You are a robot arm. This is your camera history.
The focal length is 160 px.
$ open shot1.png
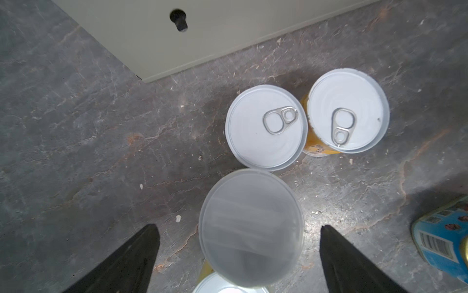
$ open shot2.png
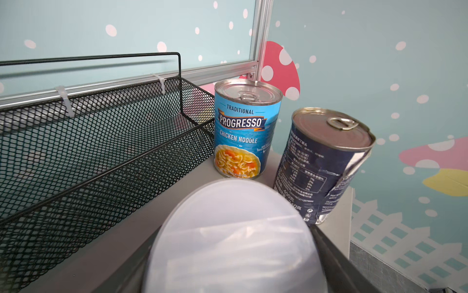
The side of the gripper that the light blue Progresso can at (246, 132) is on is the right.
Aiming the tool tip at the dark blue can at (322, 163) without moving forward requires 3.0 inches to the right and 0.3 inches up.
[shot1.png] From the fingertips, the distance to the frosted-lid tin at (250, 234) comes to 1.0 inches.
